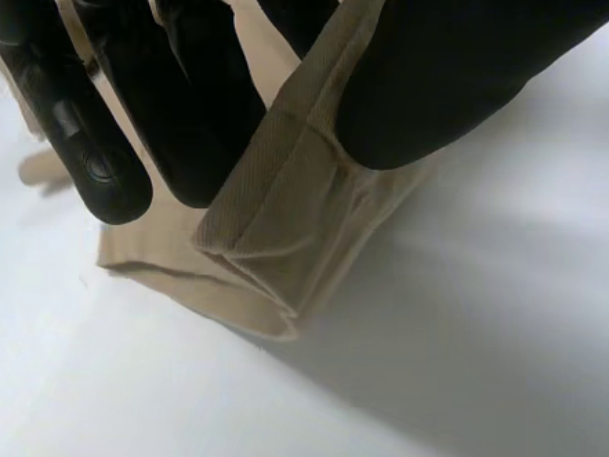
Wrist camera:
What's the depth of the surface at [508, 351] in this frame?
18.7cm
Kindly provide the distance between the surface at [565, 217] and the surface at [508, 351].
5.2cm
Camera-to-surface at [535, 170] range?
21.1cm
Distance of the surface at [281, 390] from the lens?
22.2cm
Okay, the surface at [91, 268] versus the surface at [594, 120]: which one's closer to the camera?
the surface at [594, 120]
Give me the range from the camera to the surface at [565, 217].
19.8cm
Checking: how far is the surface at [580, 118] from my camera right now?
21.2cm
How distant is the surface at [580, 118] from the surface at [535, 170]?
2.7cm
